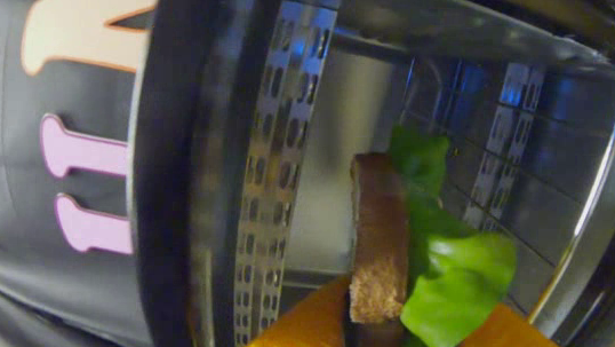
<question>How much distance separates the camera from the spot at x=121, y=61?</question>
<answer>Close to 0.508 m.</answer>
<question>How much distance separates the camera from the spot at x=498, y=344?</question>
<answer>Close to 0.084 m.</answer>
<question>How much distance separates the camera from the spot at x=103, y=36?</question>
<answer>Close to 0.488 m.</answer>
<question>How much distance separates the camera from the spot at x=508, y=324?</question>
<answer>Close to 0.092 m.</answer>
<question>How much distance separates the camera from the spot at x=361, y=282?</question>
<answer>Close to 0.097 m.</answer>
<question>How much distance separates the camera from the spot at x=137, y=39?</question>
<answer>Close to 0.498 m.</answer>
